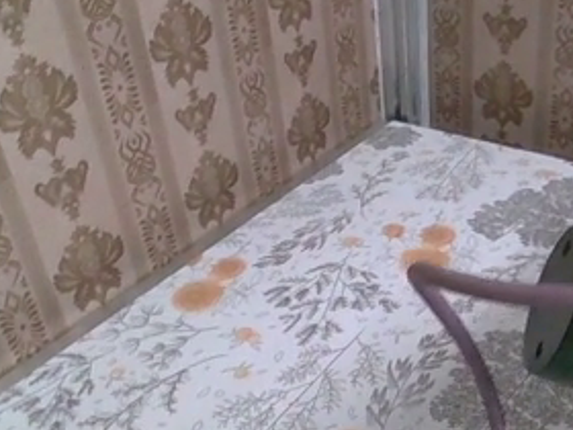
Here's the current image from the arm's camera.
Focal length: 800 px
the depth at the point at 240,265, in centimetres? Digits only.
66.2
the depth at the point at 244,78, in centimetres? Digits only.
73.4
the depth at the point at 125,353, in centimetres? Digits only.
58.1
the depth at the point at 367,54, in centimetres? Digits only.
87.0
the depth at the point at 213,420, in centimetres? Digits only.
51.0
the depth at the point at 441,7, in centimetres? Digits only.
84.5
